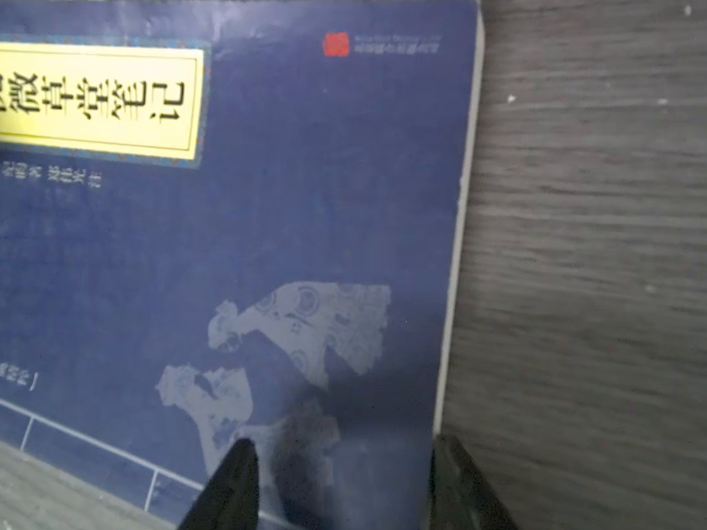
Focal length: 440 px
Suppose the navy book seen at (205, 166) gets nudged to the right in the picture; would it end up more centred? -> Yes
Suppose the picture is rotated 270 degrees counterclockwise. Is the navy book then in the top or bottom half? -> Top
